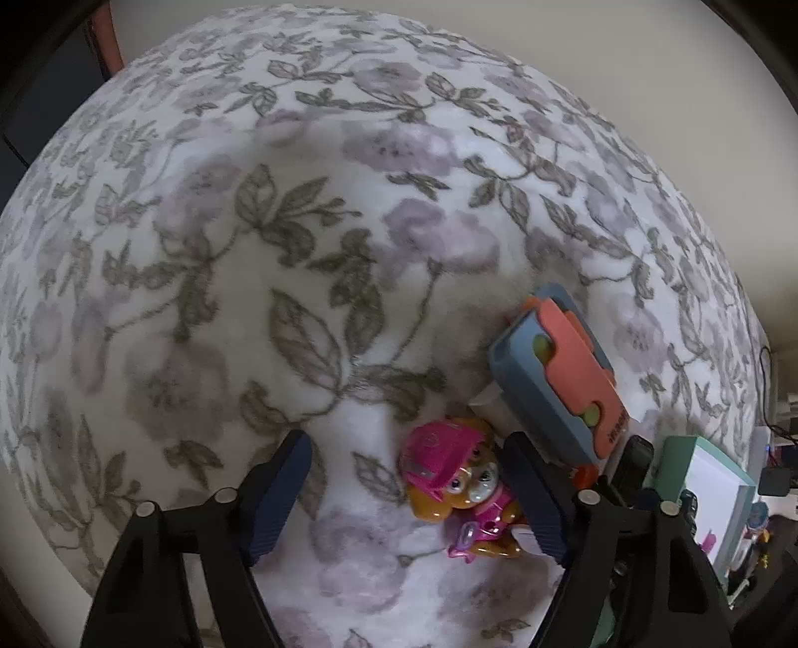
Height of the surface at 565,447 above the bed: 40 mm.
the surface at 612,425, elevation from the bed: 45 mm.
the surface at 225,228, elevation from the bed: 0 mm.
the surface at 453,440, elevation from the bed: 33 mm.
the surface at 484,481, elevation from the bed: 33 mm.
